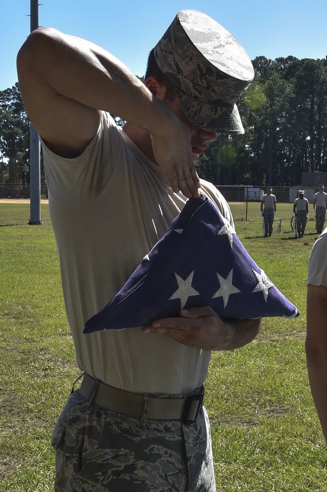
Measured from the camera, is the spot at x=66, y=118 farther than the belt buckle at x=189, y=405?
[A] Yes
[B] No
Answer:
B
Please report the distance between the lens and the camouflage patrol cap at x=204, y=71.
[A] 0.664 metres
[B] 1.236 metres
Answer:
B
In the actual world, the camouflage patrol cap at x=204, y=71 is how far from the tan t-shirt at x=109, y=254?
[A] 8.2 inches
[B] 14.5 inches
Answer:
B
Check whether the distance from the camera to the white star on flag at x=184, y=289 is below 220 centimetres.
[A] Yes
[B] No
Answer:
A
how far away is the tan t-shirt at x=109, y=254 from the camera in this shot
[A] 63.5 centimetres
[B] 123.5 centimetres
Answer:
B
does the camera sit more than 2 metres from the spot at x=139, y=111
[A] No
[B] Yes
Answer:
A
